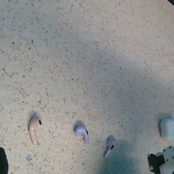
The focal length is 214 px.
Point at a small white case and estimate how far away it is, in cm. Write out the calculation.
Position in the image: (171, 128)
Edges: (169, 117), (171, 140)
Apparent size = sqrt((171 - 169)**2 + (140 - 117)**2) = 23 px
Physical size ~ 4.5 cm
Distance from the camera = focal length * physical size / apparent size = 214 * 4.5 / 23 = 41.9 cm
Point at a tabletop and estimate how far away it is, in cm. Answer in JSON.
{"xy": [68, 33], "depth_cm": 33.8}
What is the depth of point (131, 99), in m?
0.403
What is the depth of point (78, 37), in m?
0.350
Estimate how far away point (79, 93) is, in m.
0.328
